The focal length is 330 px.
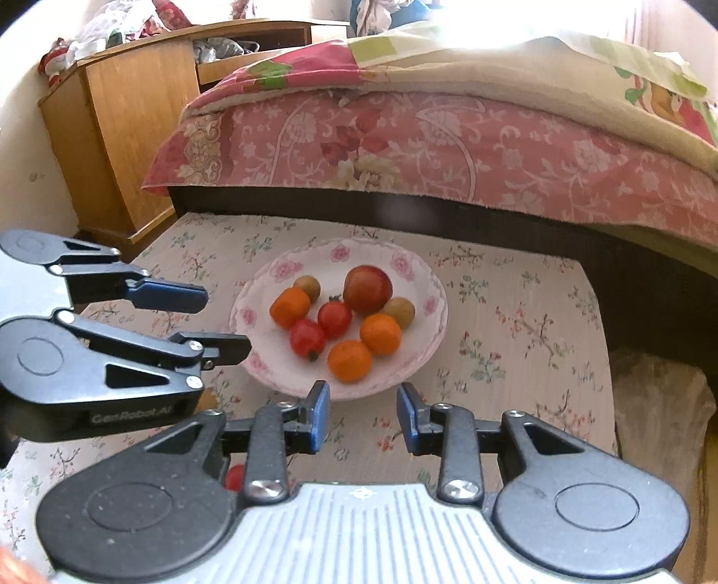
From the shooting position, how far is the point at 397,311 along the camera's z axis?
0.871 feet

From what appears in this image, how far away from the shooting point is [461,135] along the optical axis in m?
0.298

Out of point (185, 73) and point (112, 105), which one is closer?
point (112, 105)

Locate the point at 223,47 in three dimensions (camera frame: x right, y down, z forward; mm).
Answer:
(-440, -834, 740)

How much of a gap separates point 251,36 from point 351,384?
1.272 metres

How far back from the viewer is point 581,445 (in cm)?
6.4

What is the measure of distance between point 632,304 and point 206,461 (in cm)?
45.6

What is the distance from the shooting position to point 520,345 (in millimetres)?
265

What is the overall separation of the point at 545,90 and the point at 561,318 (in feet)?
0.761

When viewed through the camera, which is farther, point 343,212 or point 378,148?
point 343,212

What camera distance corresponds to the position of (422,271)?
29.8 centimetres

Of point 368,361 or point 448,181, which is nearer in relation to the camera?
point 368,361

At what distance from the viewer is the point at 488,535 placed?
44 millimetres

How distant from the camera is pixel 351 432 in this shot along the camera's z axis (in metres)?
0.229

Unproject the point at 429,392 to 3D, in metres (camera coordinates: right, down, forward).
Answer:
(0.051, 0.061, 0.246)

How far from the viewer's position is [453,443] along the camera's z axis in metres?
0.076

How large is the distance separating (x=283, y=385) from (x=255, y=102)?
36.4cm
